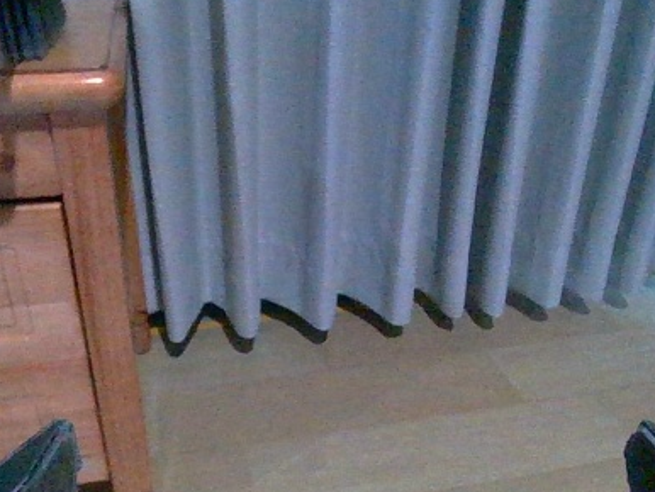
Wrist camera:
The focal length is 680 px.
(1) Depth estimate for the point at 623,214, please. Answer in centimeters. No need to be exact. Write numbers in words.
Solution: one hundred ten centimetres
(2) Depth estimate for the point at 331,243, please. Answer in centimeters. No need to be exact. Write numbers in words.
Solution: ninety-four centimetres
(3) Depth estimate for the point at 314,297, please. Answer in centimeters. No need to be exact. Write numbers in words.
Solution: one hundred centimetres
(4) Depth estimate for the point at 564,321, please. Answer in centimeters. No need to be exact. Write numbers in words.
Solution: one hundred eighteen centimetres
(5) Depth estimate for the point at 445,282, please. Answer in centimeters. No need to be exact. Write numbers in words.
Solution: one hundred six centimetres
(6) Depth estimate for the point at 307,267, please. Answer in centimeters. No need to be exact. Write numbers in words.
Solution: ninety-eight centimetres
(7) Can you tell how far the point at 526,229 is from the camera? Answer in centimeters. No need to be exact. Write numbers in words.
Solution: one hundred seven centimetres
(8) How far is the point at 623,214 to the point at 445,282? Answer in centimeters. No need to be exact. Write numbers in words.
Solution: thirty-one centimetres
